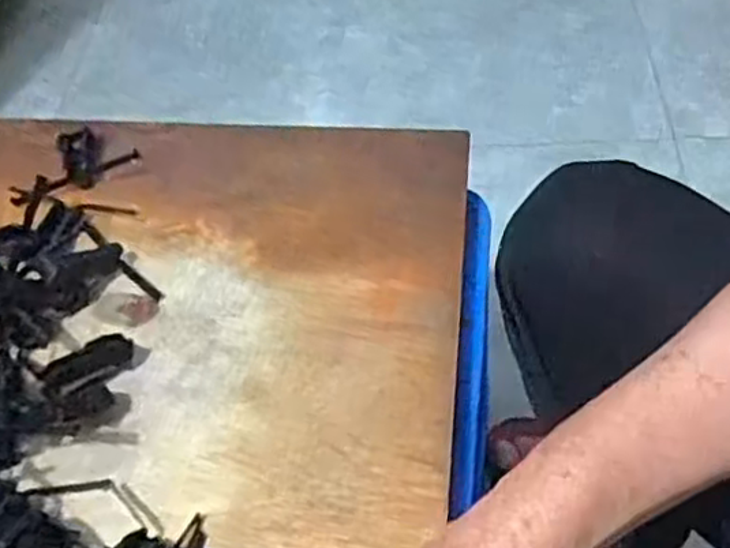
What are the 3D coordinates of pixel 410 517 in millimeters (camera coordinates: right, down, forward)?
(26, 124, 444)

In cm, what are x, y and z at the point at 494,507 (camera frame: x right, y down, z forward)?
(4.8, 8.4, 30.4)

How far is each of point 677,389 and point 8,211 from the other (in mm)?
451

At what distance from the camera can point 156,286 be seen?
55.0 centimetres

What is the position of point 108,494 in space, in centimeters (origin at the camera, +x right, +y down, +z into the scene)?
(-12.7, 11.0, 47.2)

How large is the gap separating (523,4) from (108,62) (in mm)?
591

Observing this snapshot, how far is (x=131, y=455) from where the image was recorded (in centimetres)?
48.3

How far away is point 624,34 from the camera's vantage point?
109.7cm

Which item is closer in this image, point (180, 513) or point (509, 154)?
point (180, 513)

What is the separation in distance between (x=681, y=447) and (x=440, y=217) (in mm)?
289

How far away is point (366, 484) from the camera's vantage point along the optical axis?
459 mm

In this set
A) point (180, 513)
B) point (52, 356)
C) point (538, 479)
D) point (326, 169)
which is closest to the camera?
point (538, 479)

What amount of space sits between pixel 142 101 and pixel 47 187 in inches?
24.07

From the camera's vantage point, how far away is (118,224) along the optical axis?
57.4 centimetres

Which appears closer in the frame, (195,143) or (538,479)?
(538,479)

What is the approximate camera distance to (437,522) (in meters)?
0.438

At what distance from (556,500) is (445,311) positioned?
0.225 metres

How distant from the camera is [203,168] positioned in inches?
23.59

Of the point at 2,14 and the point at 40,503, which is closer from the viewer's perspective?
the point at 40,503

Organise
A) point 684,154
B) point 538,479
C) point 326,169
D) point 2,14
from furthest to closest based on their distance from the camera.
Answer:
point 2,14, point 684,154, point 326,169, point 538,479

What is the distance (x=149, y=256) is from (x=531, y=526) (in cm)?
34.7

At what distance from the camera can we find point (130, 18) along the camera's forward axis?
1220mm

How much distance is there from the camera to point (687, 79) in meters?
1.040
